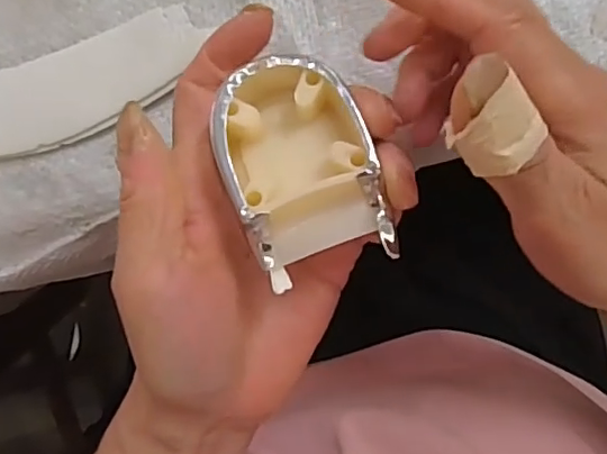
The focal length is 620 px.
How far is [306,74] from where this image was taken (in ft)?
0.645

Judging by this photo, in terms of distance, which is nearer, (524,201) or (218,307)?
(524,201)

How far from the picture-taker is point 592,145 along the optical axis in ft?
0.566

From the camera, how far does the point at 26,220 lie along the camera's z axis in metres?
0.274

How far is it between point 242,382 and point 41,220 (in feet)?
0.424

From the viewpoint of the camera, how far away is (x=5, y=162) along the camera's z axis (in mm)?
273

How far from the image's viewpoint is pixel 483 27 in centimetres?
17.4

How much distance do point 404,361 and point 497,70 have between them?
0.577 ft

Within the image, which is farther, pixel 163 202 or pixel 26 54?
pixel 26 54

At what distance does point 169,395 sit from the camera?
195 mm

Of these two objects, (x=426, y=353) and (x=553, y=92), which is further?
(x=426, y=353)

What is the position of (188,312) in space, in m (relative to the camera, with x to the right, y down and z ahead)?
(-0.035, 0.026, 0.188)

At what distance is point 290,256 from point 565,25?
0.160m

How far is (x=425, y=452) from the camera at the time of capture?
247 mm

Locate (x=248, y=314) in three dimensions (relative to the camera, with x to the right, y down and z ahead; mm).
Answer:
(-19, 30, 216)

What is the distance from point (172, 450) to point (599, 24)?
240mm

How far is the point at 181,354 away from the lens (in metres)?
0.191

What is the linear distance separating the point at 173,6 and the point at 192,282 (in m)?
0.131

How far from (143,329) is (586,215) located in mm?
132

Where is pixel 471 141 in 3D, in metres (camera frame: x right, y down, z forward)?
(0.044, -0.022, 0.162)

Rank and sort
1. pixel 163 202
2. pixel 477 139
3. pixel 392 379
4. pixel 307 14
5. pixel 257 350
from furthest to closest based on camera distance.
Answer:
pixel 392 379, pixel 307 14, pixel 257 350, pixel 163 202, pixel 477 139

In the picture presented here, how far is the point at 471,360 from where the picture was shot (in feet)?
0.976

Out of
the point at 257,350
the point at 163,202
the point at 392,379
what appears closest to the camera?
the point at 163,202
